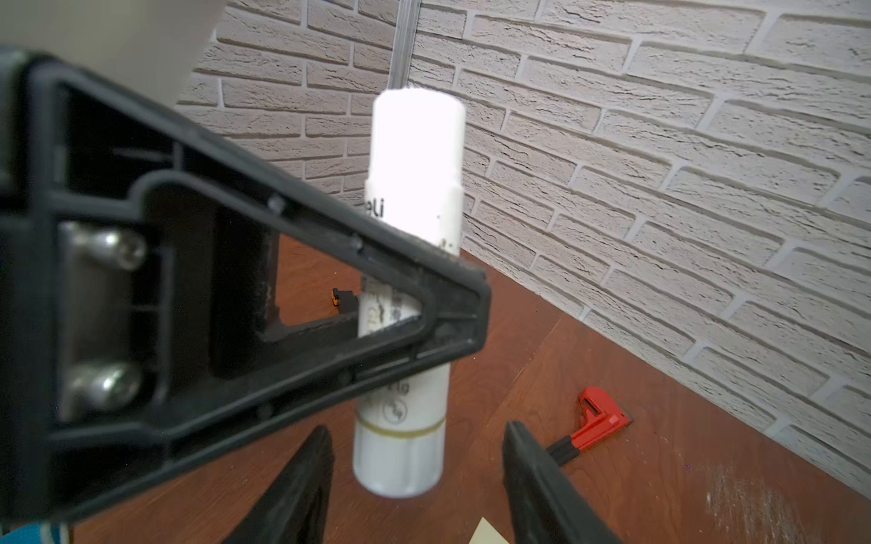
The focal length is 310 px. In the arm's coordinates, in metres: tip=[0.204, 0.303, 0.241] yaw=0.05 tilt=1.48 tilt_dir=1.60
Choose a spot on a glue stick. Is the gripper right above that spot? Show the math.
Glue stick: pixel (409, 189)
Going straight down, the gripper lands at: (414, 439)
Offset right in the image ≈ -0.014 m
Offset up in the image ≈ 0.014 m
Image right, in the arm's axes = (cos(yaw), sin(yaw)) = (cos(0.05), sin(0.05)) = (0.999, 0.050)
Image up, in the arm's axes = (-sin(yaw), cos(yaw)) = (-0.050, 0.999)
Move = offset right * image right + offset up * image up = -0.014 * (0.999, 0.050) + 0.014 * (-0.050, 0.999) = (-0.015, 0.013) m
New position = tip + move = (0.204, 0.303) + (-0.015, 0.013) = (0.189, 0.316) m
Distance to move = sqrt((-0.015)^2 + 0.013^2) = 0.01985 m
Lined up (within 0.02 m)? 0.01985 < 0.02, so yes
